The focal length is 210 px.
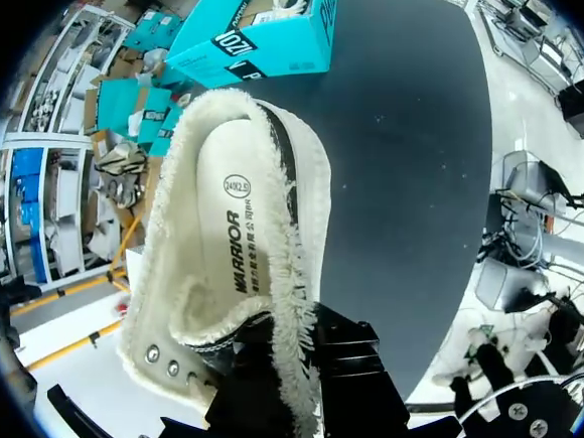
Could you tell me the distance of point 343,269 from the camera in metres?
0.35

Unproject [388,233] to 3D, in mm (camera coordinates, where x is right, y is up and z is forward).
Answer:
(159, -22, 327)

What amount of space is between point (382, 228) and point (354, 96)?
0.789 ft

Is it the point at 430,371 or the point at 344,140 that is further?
the point at 430,371

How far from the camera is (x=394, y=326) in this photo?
330 mm

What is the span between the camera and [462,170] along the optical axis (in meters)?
0.28

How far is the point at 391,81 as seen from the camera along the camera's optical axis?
0.30 metres

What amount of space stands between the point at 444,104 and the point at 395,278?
33.8 centimetres

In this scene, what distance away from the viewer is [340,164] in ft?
1.13

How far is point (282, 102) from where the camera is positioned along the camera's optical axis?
368 mm

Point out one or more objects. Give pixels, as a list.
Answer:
- shoe (230, 235)

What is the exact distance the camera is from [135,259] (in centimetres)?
34.2

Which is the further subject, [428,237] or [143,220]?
[143,220]

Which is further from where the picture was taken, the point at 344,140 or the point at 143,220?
the point at 143,220

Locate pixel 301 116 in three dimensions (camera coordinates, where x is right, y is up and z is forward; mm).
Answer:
(15, 189, 359)

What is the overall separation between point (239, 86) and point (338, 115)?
235 millimetres

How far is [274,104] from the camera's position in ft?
1.22

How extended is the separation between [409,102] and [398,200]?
18.5cm
